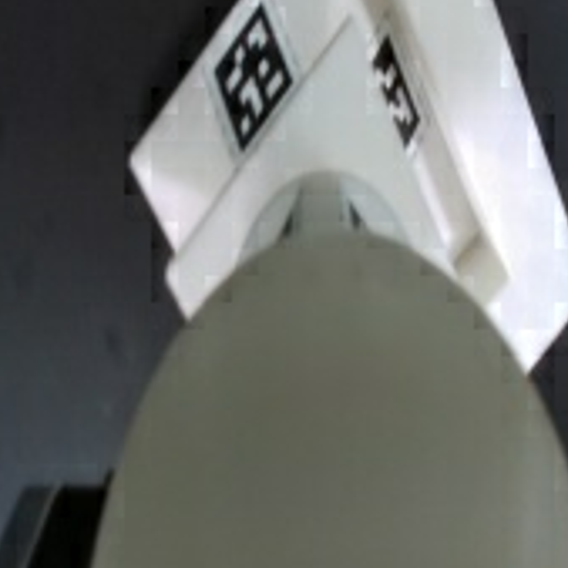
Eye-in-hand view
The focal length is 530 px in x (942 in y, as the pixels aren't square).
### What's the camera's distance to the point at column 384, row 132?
Measured from the camera, the point at column 384, row 132 is 12.4 cm away.

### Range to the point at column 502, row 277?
The range from the camera to the point at column 502, row 277 is 16.9 cm.

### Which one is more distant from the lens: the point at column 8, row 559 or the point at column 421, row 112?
Out of the point at column 8, row 559 and the point at column 421, row 112, the one further from the camera is the point at column 421, row 112.

